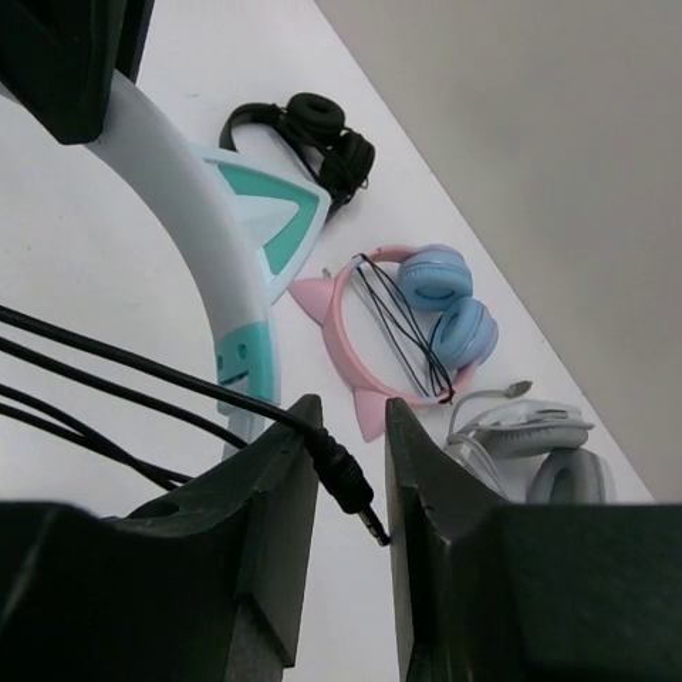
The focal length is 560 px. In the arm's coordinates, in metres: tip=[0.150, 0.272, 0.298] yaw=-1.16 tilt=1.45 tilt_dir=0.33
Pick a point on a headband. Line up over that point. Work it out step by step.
Headband: at (212, 228)
Spot straight below the gripper: (103, 562)
Gap right in the image ≈ -0.044 m (measured parallel to the ground, though from here the point appears right of the landing spot)
Gap up in the image ≈ 0.043 m
Image right, in the arm's axes = (cos(yaw), sin(yaw)) = (cos(-1.16), sin(-1.16)) = (0.399, -0.917)
Image up, in the arm's axes = (-sin(yaw), cos(yaw)) = (0.917, 0.399)
Move = gap right · image right + gap up · image up = -0.044 · (0.399, -0.917) + 0.043 · (0.917, 0.399) = (0.022, 0.058) m
Goal = tip + move = (0.150, 0.272) + (0.022, 0.058) = (0.172, 0.330) m
Length of the move = √(0.022² + 0.058²) = 0.062 m
Lined up before moving (within 0.02 m)? 0.062 ≥ 0.02, so no
